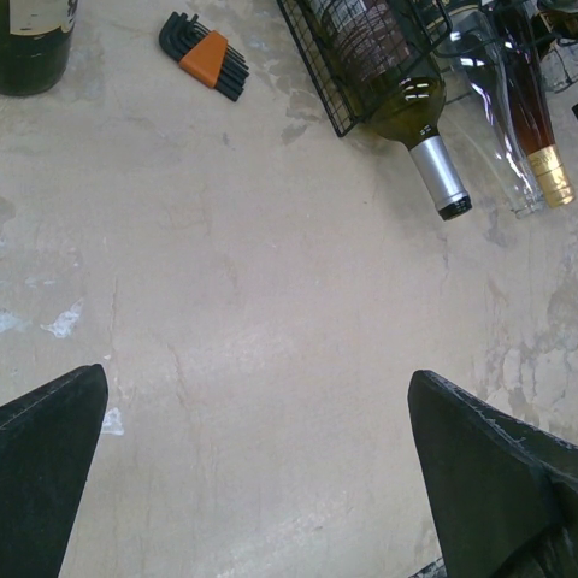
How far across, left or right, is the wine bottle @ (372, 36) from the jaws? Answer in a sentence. With respect to the gripper tips, the lateral displacement of the wine bottle @ (372, 36) is 8.2 cm right.
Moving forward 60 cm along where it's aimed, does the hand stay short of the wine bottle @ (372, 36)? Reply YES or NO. NO
